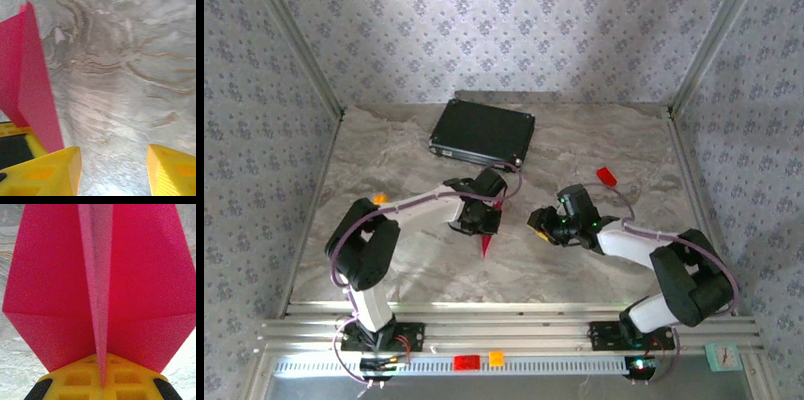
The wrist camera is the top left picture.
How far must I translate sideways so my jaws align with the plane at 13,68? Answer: Roughly 0.085 meters to the left.
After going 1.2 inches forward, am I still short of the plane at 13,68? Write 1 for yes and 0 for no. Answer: 1
